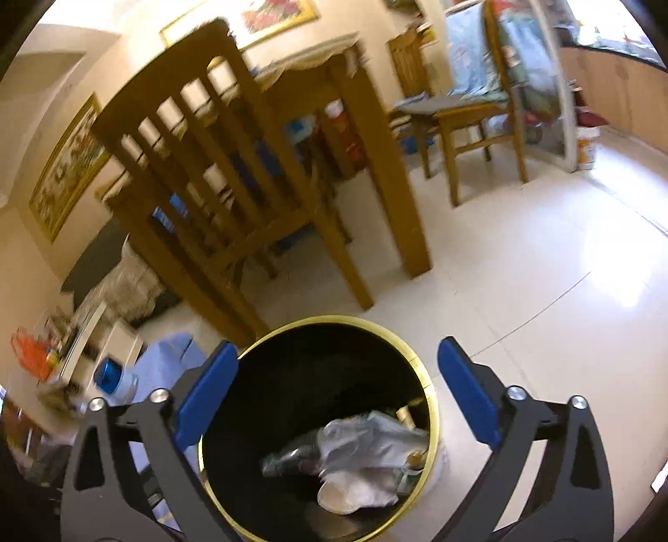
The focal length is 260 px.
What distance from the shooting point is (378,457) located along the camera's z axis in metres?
0.274

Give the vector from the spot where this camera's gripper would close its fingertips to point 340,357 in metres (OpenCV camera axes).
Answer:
(0.003, 0.071, 0.168)

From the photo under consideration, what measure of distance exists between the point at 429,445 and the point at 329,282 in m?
0.927

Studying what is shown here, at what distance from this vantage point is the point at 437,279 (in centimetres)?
83.0

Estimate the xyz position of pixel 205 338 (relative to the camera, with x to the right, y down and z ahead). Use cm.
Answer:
(-64.3, 33.9, 110.4)

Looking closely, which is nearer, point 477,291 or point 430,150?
point 477,291

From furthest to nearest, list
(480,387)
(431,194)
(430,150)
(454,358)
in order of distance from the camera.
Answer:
(430,150) > (431,194) > (454,358) > (480,387)

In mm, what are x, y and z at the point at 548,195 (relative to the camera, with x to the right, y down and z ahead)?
(973, -339, 848)

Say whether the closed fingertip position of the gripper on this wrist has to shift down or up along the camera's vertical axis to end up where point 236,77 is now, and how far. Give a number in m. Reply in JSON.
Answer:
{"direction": "up", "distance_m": 0.454}

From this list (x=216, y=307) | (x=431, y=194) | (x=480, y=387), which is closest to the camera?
(x=480, y=387)

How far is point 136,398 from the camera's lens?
0.830 feet

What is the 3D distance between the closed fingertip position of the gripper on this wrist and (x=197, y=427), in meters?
0.082

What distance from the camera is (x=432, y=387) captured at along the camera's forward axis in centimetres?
17.4

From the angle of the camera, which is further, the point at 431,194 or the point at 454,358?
the point at 431,194

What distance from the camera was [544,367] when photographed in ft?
1.485

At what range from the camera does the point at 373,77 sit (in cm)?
166.8

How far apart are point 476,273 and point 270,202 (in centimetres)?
67.7

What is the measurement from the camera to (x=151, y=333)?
54.83 inches

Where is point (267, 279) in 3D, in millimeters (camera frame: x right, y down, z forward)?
(-355, 55, 1270)

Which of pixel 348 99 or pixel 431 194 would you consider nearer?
pixel 348 99

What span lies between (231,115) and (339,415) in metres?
0.620

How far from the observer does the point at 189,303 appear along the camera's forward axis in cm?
78.5

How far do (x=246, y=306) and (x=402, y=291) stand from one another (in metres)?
0.527

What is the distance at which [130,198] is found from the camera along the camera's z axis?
1.784 ft

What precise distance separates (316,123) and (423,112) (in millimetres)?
979

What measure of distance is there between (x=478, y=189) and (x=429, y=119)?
1.447ft

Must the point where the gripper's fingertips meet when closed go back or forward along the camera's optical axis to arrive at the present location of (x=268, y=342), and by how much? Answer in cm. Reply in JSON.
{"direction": "forward", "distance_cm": 16.1}
